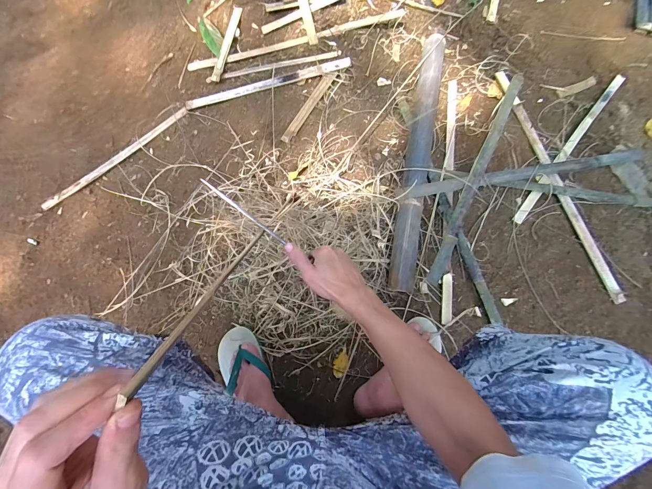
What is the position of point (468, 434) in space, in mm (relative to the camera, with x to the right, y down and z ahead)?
(148, 198, 314)

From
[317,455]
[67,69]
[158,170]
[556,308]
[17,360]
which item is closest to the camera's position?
[17,360]

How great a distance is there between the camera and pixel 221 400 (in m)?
0.443

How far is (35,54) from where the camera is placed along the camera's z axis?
3.272 ft

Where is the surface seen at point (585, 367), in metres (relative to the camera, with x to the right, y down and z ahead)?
(0.289, 0.137, 0.338)

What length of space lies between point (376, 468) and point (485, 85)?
1.057 metres

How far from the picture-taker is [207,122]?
88.7 cm

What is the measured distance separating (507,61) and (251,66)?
79.8cm

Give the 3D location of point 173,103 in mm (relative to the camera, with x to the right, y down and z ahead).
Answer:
(-455, -421, 906)

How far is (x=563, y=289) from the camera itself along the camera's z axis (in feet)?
2.532

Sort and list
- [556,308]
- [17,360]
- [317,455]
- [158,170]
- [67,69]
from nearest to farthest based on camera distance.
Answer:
[17,360] → [317,455] → [556,308] → [158,170] → [67,69]

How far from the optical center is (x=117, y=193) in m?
0.851

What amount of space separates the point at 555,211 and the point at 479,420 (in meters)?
0.756

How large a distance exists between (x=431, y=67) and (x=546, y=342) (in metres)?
0.754

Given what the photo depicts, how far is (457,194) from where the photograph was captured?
817mm

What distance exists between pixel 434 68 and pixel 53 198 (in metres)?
1.127

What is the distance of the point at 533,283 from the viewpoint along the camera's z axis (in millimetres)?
781

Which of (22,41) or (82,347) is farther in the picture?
(22,41)

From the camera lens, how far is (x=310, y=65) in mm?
877

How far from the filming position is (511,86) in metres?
0.906

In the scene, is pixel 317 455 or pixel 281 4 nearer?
pixel 317 455

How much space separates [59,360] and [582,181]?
1197 mm

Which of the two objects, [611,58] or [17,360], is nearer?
[17,360]
